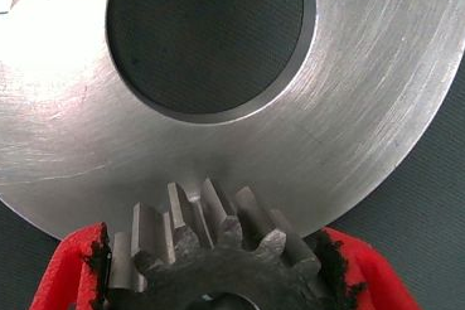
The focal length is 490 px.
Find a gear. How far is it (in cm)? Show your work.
Position in the image: (218, 287)
Endpoints: (110, 301), (329, 301)
Apparent size = 329 - 110 = 219 px
Actual size: about 3.8 cm
Depth = focal length * actual size / apparent size = 490 * 3.8 / 219 = 8.5 cm
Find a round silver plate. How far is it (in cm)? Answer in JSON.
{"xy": [33, 102], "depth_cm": 11.7}
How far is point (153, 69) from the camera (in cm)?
12.5
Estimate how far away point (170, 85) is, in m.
0.127
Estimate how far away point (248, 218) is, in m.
0.093
